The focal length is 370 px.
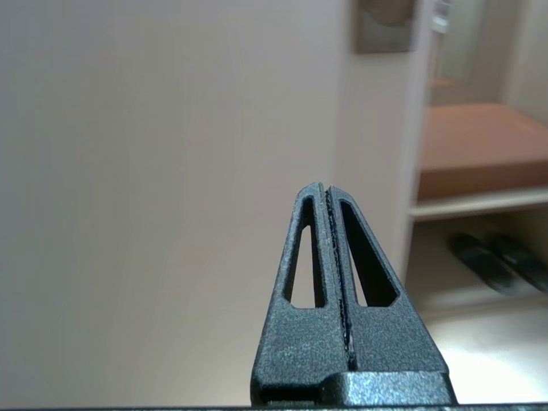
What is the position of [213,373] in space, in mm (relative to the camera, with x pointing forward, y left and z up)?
(785, 130, -360)

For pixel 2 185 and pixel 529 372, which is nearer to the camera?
pixel 2 185

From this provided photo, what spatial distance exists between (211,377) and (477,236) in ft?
3.356

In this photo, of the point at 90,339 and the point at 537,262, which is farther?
the point at 537,262

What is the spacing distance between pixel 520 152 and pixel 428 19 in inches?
25.96

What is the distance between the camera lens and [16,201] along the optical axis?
0.561 metres

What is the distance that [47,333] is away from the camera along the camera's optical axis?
0.714m

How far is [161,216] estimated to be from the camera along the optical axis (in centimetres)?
58.3

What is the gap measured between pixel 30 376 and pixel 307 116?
0.787m

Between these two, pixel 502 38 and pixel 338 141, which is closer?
pixel 338 141

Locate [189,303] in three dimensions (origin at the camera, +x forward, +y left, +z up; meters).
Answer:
(0.677, 0.153, -0.181)

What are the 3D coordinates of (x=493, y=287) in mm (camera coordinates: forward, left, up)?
(1100, -682, -257)

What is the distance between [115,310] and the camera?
68.4 cm

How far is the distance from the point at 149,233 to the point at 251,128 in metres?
0.241

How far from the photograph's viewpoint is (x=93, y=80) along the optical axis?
47.5cm

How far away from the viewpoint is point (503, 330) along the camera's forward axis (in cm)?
105.1

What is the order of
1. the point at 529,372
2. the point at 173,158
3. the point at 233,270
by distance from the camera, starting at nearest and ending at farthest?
the point at 173,158 < the point at 233,270 < the point at 529,372

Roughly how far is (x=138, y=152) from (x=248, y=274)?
27.1cm

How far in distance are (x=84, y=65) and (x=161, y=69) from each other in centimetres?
9.2

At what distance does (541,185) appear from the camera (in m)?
0.925

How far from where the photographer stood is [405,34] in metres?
0.441

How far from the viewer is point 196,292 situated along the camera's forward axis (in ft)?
2.179

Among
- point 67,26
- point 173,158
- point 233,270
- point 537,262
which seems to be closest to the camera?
point 67,26
